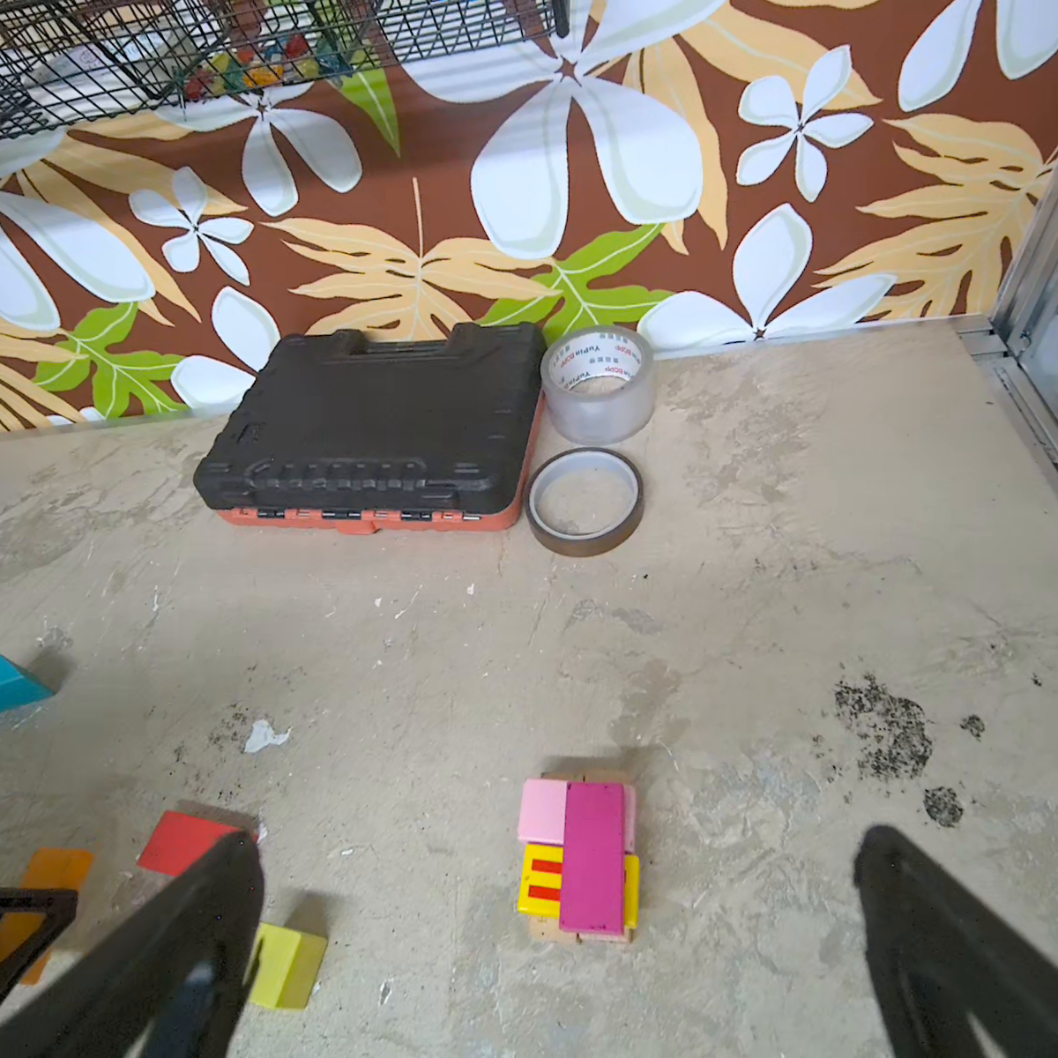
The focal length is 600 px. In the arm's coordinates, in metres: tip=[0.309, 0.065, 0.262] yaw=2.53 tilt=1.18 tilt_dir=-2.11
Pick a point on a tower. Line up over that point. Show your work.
Tower: at (580, 860)
Going straight down, the gripper lands at: (642, 1000)
Gap right in the image ≈ -0.021 m
Gap up in the image ≈ 0.047 m
Image right, in the arm's axes = (cos(yaw), sin(yaw)) = (cos(2.53), sin(2.53)) = (-0.819, 0.574)
Image up, in the arm's axes = (-sin(yaw), cos(yaw)) = (-0.574, -0.819)
Move = gap right · image right + gap up · image up = -0.021 · (-0.819, 0.574) + 0.047 · (-0.574, -0.819) = (-0.010, -0.051) m
Target = tip + move = (0.309, 0.065) + (-0.010, -0.051) = (0.299, 0.014) m
Distance to move = √((-0.010)² + (-0.051)²) = 0.052 m
Lined up before the move (within 0.02 m)? 0.052 ≥ 0.02, so no
